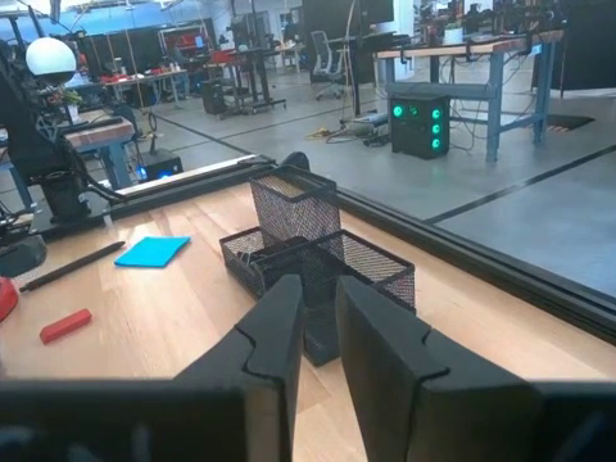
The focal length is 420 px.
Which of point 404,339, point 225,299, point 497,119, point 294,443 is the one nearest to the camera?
point 404,339

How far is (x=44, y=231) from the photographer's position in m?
0.63

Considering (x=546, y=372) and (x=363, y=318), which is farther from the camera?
(x=546, y=372)

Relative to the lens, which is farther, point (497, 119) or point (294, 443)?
point (497, 119)

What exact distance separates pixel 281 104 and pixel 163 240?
15.297ft

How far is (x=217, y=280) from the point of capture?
47.3 cm

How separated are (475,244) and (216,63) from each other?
4641mm

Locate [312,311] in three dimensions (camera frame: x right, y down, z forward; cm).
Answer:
(0.4, 7.4, 38.4)

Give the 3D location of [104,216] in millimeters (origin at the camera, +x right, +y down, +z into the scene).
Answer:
(-343, -25, 680)

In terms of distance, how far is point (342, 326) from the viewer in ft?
0.32

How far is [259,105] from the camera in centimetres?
481.5

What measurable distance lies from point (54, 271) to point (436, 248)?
0.48m

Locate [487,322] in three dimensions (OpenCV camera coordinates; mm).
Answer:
(148, 76, 354)

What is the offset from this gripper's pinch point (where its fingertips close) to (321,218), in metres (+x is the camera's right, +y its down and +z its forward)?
(0.009, -0.030, 0.305)

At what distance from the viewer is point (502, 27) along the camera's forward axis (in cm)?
322.0

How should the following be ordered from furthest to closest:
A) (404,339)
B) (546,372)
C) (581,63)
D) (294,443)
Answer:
(581,63), (546,372), (294,443), (404,339)

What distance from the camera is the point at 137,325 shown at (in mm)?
409

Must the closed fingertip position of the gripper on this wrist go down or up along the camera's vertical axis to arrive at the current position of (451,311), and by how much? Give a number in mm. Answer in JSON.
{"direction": "down", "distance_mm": 52}

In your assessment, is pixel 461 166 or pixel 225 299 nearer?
pixel 225 299

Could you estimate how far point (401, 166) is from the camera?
10.796ft

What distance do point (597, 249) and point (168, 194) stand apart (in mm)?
1991

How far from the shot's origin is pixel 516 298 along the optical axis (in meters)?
0.38

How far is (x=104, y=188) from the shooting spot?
0.72m

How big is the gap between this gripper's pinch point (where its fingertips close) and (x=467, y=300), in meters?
0.31

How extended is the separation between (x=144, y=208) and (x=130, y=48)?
4109 millimetres

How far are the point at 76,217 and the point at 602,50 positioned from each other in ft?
16.88

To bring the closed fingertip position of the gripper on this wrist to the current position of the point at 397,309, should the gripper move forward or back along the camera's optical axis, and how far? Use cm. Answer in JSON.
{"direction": "back", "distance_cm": 2.8}
